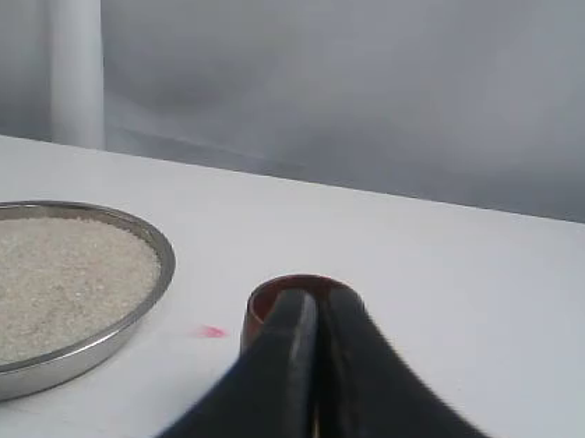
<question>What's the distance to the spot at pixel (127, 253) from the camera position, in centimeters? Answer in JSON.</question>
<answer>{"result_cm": 52.6}</answer>
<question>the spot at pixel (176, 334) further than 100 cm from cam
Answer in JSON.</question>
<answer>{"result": false}</answer>
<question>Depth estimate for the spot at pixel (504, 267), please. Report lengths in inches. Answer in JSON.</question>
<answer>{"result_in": 23.6}</answer>
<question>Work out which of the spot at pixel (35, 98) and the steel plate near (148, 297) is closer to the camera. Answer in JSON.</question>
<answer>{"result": "steel plate near (148, 297)"}</answer>
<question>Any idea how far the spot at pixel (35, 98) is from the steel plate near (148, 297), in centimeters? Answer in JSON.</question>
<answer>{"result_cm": 55.5}</answer>
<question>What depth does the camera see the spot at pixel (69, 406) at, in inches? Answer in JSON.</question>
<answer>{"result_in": 16.7}</answer>
